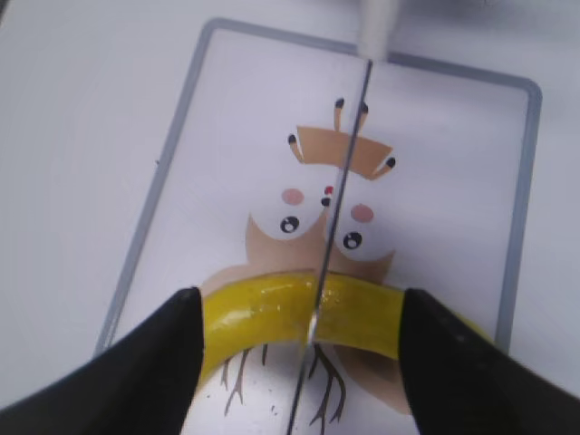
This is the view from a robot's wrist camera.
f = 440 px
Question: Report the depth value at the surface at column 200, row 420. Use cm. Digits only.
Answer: 24.3

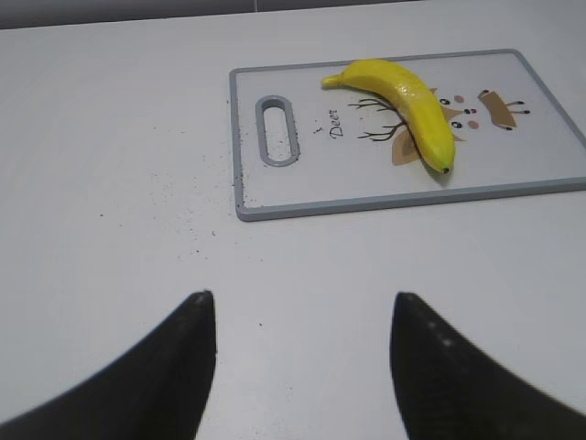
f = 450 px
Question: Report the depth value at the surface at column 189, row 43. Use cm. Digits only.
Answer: 59.0

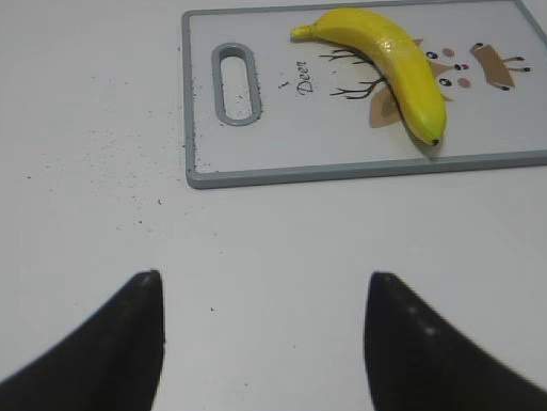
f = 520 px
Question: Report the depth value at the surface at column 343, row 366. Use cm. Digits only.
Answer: 33.2

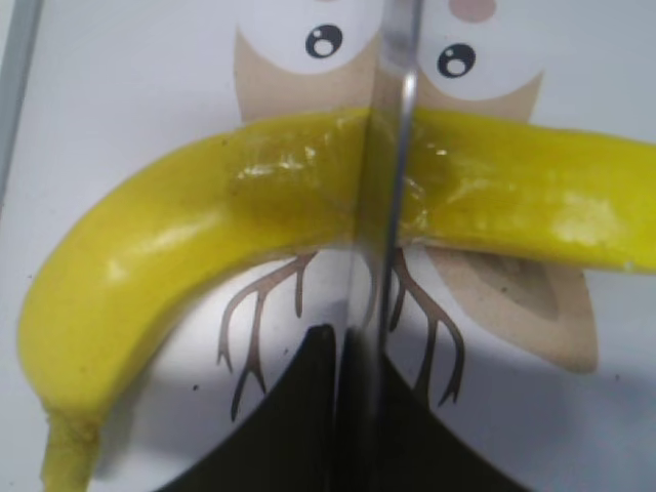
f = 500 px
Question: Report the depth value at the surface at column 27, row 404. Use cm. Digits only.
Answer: 13.1

